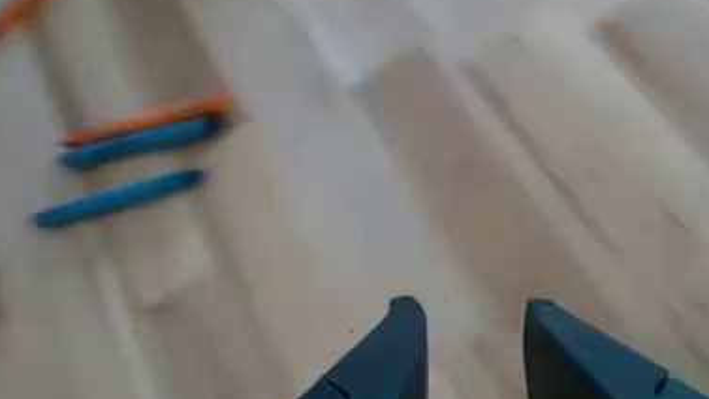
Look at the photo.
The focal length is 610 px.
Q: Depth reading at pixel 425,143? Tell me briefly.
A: Measured from the camera, pixel 425,143 is 24.5 centimeters away.
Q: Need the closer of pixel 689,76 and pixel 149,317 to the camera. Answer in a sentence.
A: Of pixel 689,76 and pixel 149,317, the shallower in depth is pixel 689,76.
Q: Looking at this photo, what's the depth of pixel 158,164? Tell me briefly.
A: Pixel 158,164 sits 29.4 centimeters from the camera.
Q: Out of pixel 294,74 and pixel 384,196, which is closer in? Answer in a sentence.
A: When pixel 294,74 and pixel 384,196 are compared by distance to the camera, the closer is pixel 384,196.
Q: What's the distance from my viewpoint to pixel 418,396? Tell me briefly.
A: From the lens, pixel 418,396 is about 8.0 centimeters away.
